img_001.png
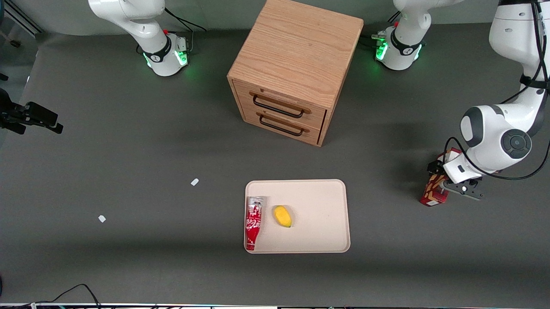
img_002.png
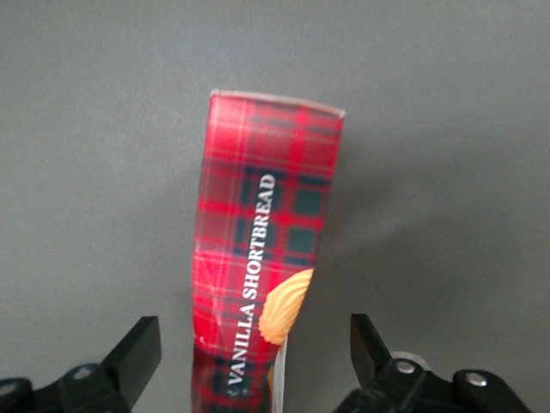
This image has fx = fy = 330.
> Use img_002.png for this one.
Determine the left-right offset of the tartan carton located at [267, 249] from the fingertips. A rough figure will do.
0.01m to the right
